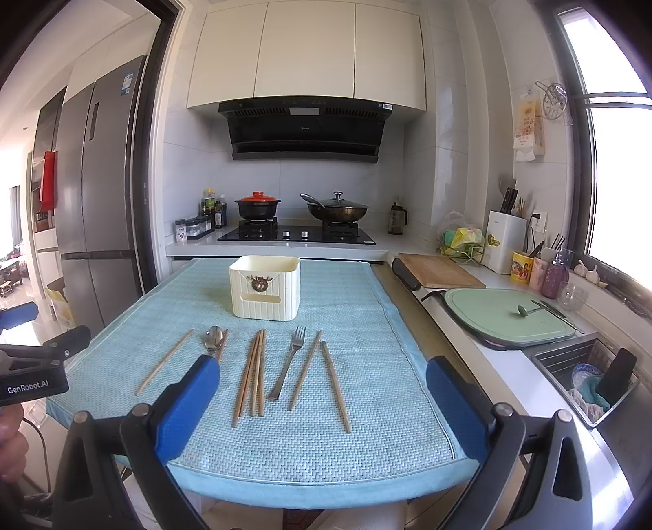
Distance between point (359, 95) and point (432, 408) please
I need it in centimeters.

Estimated: 127.3 cm.

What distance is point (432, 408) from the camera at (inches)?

Close to 13.4 in.

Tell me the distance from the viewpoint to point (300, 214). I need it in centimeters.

The depth is 154.5 cm.

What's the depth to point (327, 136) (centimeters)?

124.1 cm, roughly.

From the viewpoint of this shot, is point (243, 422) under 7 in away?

no

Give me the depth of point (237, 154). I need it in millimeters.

Depth: 1309 mm.

